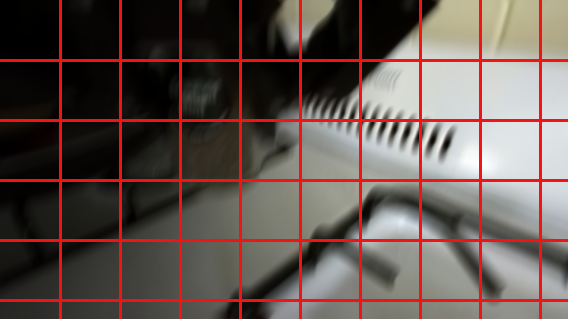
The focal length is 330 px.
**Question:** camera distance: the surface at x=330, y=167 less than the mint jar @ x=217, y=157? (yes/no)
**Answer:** no

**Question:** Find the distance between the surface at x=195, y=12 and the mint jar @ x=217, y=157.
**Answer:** Best guess: 81 millimetres.

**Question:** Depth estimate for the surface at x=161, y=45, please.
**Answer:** It's 95 millimetres away.

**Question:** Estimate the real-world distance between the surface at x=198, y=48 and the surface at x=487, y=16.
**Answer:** Looks like 316 millimetres.

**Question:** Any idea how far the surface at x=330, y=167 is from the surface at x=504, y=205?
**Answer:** My estimate is 134 millimetres.

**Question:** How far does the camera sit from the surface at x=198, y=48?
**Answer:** 97 millimetres from the camera.

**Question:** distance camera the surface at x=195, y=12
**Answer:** 72 millimetres from the camera.

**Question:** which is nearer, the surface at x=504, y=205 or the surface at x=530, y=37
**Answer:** That would be the surface at x=504, y=205.

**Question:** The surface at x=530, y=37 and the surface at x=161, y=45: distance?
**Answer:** Straight line: 327 millimetres.

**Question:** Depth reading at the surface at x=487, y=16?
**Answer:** 305 millimetres or so.

